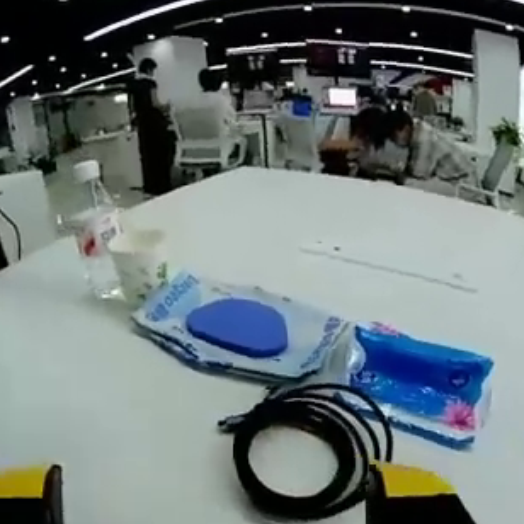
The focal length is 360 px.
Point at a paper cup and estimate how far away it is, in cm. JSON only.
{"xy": [140, 252], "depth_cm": 39.1}
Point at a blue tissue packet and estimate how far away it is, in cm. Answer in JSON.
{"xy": [313, 330], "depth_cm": 35.4}
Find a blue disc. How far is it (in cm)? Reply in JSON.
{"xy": [242, 325], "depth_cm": 36.8}
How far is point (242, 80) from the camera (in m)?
3.214
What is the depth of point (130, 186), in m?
4.520
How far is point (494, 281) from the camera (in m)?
0.433
